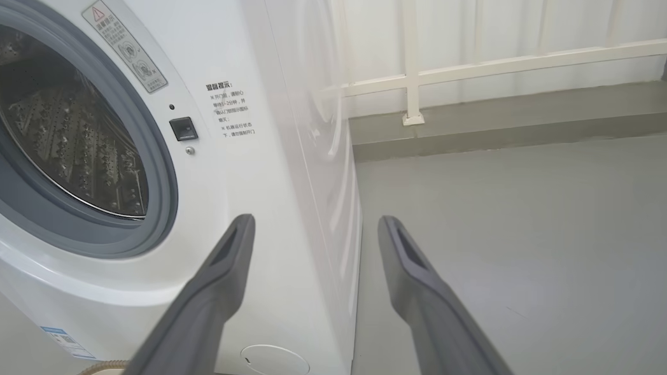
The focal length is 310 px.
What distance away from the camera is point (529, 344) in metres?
0.522

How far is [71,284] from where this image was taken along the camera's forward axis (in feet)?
1.456

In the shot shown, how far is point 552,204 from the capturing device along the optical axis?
0.800 m

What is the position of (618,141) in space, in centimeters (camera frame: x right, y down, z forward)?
(85.0, -13.8, 97.8)

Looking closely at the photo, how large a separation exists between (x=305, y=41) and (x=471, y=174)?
0.757m

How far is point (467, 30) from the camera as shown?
107.7cm

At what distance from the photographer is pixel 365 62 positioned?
1.154m

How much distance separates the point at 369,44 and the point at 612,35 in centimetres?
72.9

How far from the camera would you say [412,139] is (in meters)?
1.093

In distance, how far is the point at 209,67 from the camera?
0.235m

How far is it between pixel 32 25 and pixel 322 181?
0.318 metres

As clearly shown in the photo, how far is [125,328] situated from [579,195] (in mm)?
1032

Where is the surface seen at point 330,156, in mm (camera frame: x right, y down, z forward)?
(-6, -45, 466)

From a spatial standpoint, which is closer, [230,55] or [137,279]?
[230,55]

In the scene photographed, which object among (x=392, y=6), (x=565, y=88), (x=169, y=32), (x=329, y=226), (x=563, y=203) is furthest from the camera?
(x=565, y=88)

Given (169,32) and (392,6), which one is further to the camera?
(392,6)

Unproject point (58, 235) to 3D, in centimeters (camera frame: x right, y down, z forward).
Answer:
(-39.0, 6.8, 40.2)

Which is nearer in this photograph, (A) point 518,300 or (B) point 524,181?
(A) point 518,300

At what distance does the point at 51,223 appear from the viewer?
0.411m

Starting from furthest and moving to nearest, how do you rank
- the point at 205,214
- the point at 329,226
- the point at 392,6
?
the point at 392,6
the point at 329,226
the point at 205,214

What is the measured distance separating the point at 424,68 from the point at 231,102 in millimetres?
1055

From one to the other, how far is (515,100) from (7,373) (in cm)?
170.1

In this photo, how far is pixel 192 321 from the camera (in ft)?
0.215
